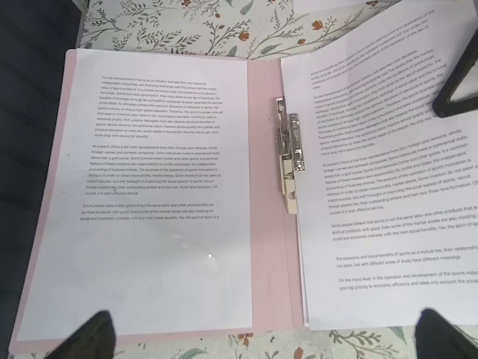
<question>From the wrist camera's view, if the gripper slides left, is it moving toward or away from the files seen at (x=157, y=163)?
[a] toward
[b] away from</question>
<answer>a</answer>
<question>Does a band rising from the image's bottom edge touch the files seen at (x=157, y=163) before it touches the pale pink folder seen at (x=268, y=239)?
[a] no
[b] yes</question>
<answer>a</answer>
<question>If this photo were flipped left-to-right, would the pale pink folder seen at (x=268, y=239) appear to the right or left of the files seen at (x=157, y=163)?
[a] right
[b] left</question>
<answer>b</answer>
